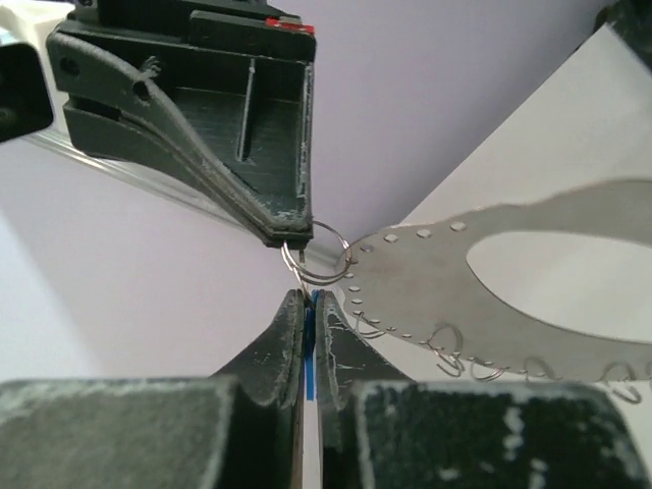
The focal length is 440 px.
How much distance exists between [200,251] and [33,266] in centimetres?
30.1

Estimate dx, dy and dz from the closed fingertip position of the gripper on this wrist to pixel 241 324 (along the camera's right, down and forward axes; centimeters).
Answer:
(-16.4, 14.1, 72.2)

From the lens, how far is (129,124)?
172 millimetres

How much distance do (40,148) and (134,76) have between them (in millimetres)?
874

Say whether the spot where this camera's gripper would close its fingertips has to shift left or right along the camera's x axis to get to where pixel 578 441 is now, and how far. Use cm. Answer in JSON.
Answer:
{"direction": "right", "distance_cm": 2.3}

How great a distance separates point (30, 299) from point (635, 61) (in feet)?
3.03

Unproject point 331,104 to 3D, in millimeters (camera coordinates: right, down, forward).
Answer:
(10, -255, 797)

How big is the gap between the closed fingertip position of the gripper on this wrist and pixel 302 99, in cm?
8.0

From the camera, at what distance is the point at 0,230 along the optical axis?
731mm

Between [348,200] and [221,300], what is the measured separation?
34.2 cm

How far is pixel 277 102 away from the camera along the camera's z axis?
0.18 m

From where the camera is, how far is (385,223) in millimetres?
995

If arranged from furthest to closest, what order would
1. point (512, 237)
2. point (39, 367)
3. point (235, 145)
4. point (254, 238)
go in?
point (254, 238) → point (39, 367) → point (512, 237) → point (235, 145)

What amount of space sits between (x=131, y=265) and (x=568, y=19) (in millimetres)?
841

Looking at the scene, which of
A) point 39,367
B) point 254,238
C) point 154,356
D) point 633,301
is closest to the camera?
point 633,301

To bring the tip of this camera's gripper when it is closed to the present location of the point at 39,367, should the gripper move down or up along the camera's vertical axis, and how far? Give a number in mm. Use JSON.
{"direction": "down", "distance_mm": 168}

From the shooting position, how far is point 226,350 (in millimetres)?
824

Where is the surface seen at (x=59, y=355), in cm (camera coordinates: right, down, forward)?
(-41.9, 17.4, 67.4)

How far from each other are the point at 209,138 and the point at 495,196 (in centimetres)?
59.2

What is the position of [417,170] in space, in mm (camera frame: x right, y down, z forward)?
(183, -148, 884)

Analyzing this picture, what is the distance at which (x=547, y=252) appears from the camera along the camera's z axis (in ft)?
1.75

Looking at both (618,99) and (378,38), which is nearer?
(618,99)

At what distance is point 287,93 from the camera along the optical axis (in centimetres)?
17.8

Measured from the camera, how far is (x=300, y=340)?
3.90 inches

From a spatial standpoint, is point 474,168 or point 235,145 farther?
point 474,168

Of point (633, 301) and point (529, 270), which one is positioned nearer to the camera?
point (633, 301)

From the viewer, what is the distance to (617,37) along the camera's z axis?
0.57 m
